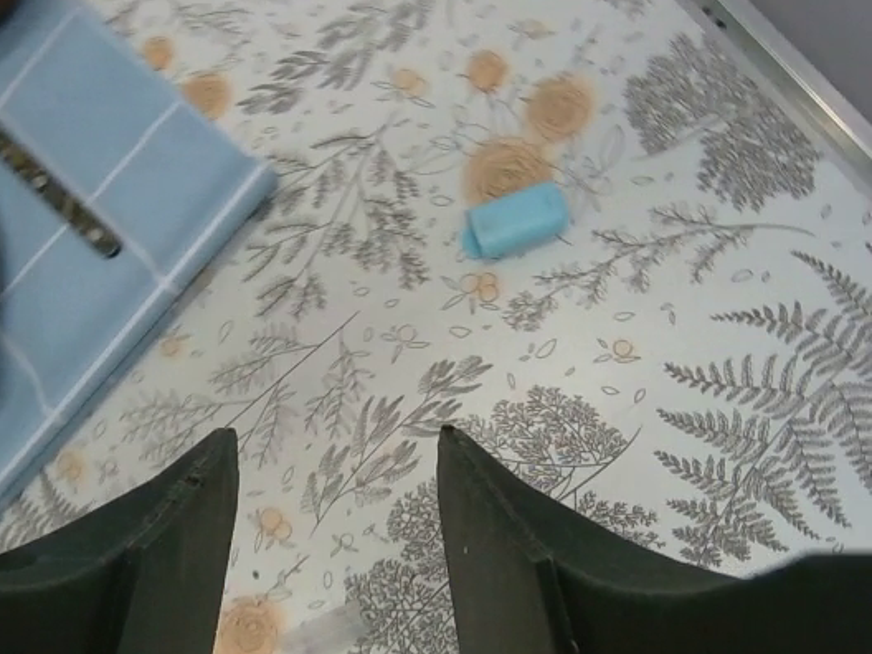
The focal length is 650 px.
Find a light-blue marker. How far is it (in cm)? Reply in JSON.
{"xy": [511, 223], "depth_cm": 27.9}
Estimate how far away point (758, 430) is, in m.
0.266
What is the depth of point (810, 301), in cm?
26.9
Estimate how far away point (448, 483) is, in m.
0.132
